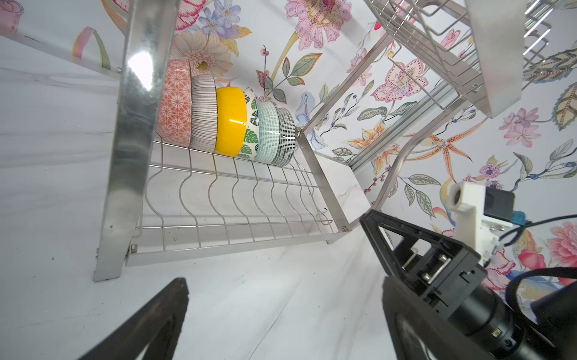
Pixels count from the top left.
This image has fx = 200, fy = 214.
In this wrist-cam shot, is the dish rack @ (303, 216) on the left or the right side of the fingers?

right

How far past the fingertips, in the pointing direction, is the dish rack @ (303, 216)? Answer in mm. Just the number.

295

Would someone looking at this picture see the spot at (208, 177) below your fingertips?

no

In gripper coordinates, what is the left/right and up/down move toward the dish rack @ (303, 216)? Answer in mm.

38 to the right, 187 down

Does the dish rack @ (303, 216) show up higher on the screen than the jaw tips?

yes

